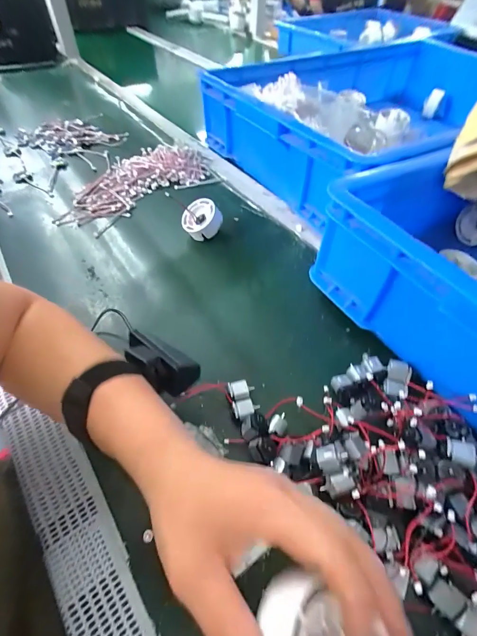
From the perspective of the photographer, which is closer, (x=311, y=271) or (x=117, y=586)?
(x=117, y=586)

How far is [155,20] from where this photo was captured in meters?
1.269

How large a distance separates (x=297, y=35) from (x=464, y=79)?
49.3 cm

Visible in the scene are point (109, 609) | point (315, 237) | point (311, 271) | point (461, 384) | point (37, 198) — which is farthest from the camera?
point (37, 198)

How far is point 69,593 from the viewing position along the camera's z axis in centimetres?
23.7

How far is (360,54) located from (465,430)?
29.90 inches

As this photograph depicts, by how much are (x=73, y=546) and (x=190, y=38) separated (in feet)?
6.724

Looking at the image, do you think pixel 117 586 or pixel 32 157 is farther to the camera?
pixel 32 157

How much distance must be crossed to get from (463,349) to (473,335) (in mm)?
19

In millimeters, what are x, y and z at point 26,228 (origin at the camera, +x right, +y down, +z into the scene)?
(-330, -139, 498)

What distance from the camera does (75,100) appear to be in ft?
2.808

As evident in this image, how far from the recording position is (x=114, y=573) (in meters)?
0.246

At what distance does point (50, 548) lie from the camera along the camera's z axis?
253 millimetres

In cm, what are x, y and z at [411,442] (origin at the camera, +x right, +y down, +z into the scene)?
(14.3, 10.3, 26.4)

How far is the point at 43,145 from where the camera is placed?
63.0 centimetres

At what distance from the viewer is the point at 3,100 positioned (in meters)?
0.907

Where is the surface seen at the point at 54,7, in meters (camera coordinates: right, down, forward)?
(-0.518, -0.873, 0.900)

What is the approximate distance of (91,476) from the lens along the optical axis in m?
0.285

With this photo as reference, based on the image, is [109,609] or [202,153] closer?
[109,609]

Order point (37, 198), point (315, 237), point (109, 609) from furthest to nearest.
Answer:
point (37, 198) > point (315, 237) > point (109, 609)

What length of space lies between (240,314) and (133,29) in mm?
1487

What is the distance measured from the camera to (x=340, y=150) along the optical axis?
36.9 centimetres

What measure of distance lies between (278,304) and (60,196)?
41.7 cm
